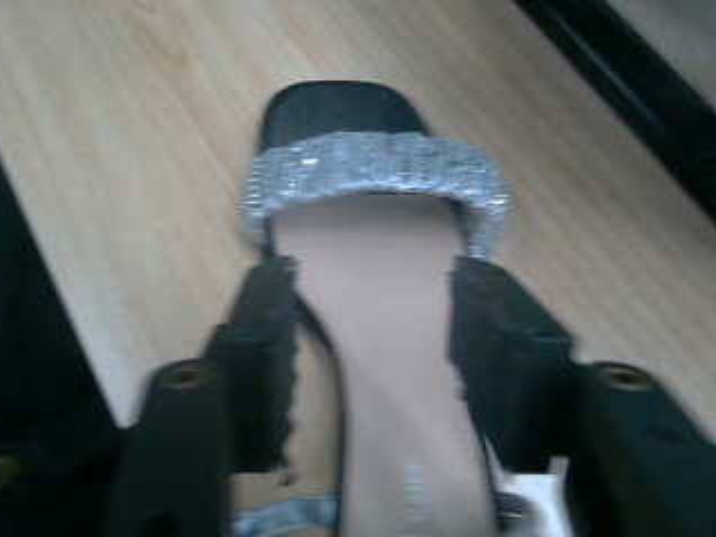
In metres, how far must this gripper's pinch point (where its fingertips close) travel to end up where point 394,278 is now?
0.097

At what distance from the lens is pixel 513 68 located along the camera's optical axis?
0.795ft

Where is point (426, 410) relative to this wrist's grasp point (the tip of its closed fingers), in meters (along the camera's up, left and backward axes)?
(-0.049, -0.023, -0.078)

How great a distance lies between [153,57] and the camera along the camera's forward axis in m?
0.239

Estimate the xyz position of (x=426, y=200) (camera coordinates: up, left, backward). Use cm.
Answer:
(3.0, -3.0, -21.6)

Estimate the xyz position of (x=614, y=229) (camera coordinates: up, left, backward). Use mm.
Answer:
(17, -112, -219)

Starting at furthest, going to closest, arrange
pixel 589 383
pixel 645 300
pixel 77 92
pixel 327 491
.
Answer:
1. pixel 77 92
2. pixel 645 300
3. pixel 327 491
4. pixel 589 383

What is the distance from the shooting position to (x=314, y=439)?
0.623 ft

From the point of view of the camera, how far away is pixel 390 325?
0.203 m

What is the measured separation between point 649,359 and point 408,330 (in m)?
0.099

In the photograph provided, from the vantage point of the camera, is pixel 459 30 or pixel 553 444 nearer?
pixel 553 444

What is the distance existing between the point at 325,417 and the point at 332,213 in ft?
0.280

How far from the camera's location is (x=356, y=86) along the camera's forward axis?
0.226 metres

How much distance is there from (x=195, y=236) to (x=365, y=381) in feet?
0.319

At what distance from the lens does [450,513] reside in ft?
0.585

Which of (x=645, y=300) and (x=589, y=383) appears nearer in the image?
(x=589, y=383)

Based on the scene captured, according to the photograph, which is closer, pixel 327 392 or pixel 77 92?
pixel 327 392

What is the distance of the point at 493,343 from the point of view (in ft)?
0.264

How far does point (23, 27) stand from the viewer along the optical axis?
0.795ft

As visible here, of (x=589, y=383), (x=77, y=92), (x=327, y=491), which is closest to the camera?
(x=589, y=383)

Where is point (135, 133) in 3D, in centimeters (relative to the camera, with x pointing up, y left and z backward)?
(6.5, 10.6, -22.6)

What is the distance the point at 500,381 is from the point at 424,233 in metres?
0.138

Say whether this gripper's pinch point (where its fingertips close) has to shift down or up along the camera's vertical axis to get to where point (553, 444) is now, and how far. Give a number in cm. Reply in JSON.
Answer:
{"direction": "down", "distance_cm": 2.1}

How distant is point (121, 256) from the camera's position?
0.684 ft

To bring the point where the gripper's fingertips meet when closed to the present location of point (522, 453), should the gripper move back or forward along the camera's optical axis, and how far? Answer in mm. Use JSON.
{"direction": "back", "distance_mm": 34}

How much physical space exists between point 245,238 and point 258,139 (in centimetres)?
4.9

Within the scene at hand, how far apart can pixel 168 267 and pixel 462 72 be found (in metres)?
0.167
